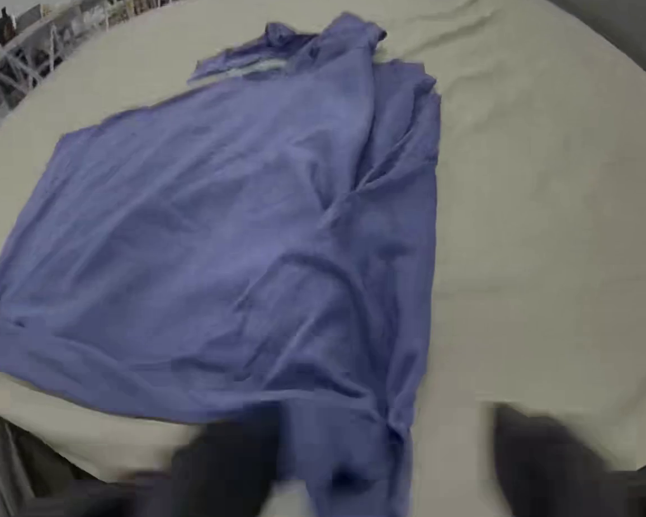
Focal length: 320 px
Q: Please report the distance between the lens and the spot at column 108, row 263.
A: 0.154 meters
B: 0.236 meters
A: B
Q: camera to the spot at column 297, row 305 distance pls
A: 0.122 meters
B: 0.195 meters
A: B
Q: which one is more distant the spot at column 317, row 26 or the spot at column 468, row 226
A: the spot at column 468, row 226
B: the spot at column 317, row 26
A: B
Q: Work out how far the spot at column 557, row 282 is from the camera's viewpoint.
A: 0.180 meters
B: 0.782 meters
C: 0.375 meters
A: A
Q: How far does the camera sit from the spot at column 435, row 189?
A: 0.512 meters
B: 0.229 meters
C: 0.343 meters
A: B
